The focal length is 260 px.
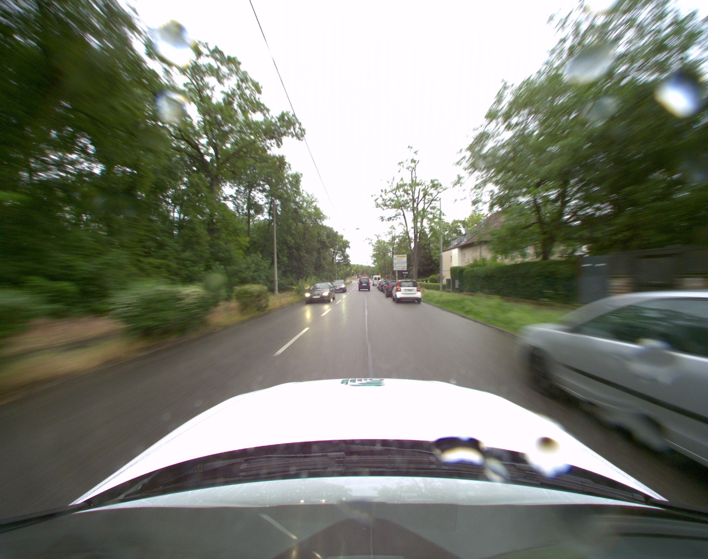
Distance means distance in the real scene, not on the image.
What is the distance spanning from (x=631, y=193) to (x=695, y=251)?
100 inches

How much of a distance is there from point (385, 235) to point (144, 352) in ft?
166

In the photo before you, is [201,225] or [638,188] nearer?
[638,188]

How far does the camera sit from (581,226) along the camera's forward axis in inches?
414

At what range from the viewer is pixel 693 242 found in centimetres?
827

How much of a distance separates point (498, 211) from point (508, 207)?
5.76m

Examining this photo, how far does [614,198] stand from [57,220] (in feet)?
75.2

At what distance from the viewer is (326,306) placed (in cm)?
1560

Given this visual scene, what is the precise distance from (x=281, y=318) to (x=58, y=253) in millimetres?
10334

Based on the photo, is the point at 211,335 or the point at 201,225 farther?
the point at 201,225

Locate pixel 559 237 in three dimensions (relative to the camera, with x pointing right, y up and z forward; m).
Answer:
(8.75, 1.74, 11.54)

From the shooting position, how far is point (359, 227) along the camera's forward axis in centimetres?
2918

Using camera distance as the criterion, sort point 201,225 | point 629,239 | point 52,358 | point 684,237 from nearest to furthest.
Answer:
point 52,358, point 684,237, point 629,239, point 201,225

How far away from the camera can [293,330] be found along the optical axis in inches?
322

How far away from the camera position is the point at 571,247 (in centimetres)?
1905

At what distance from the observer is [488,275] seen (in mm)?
18161

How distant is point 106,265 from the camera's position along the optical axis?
36.3 feet

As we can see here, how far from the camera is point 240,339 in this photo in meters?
7.31

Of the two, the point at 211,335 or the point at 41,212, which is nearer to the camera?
the point at 211,335

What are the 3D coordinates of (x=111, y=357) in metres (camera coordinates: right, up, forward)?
(-5.13, -1.64, 5.49)

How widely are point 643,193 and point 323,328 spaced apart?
10.6m

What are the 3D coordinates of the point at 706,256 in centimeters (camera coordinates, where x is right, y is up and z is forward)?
(849, 52, 648)

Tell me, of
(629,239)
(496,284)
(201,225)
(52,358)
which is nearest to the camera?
(52,358)
